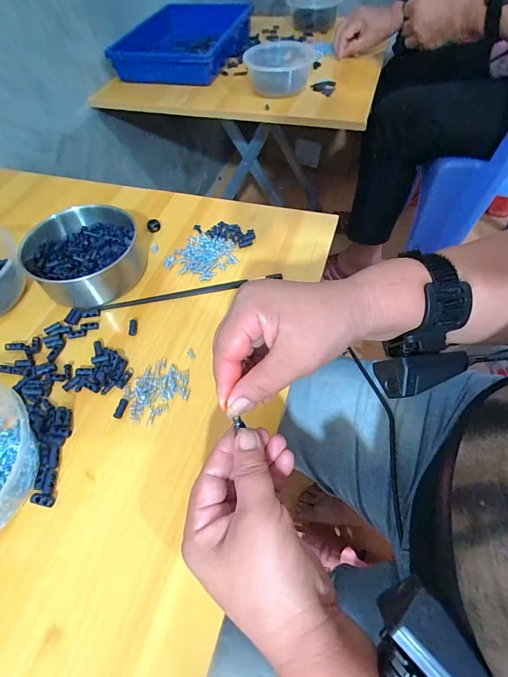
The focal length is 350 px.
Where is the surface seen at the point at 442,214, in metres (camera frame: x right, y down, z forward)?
(0.373, -0.245, 0.690)

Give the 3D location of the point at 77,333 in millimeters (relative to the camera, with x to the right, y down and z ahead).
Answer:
(-191, -5, 378)

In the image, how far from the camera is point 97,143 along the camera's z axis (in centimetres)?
70.4

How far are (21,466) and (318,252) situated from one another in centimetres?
37.8

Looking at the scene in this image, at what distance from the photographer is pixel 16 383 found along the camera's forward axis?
34.5 cm

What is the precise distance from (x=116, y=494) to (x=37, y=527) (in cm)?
6.4

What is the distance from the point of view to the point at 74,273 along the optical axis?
1.329 ft

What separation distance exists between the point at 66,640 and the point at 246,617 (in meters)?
0.157

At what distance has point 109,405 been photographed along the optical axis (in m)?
0.333

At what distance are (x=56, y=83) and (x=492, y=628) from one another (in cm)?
85.0

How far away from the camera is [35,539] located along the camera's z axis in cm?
27.5

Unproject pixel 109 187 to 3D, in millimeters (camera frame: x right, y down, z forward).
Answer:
(-220, -229, 531)

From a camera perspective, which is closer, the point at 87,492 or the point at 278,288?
the point at 278,288

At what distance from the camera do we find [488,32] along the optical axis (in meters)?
0.535

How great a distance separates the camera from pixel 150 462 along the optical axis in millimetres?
302

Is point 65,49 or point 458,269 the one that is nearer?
point 458,269

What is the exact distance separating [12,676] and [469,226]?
2.801 ft

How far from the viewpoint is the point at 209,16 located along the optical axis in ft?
2.504

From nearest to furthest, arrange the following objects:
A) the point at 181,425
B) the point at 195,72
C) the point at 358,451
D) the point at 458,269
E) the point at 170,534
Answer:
the point at 458,269, the point at 170,534, the point at 181,425, the point at 358,451, the point at 195,72

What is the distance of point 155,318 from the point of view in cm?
38.8

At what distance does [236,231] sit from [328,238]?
0.121 meters

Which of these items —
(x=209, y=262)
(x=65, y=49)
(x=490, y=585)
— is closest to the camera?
(x=490, y=585)

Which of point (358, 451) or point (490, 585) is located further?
point (358, 451)
